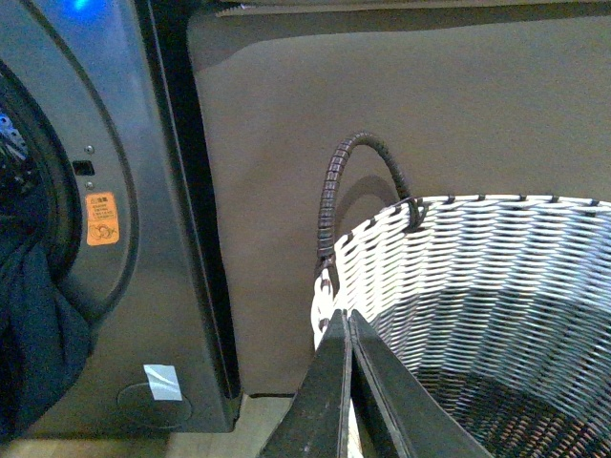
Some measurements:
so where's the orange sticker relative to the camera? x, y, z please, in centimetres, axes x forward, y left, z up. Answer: (41.1, 22.1, 1.8)
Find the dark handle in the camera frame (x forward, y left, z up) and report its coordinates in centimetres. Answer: (31.7, -5.2, 7.9)
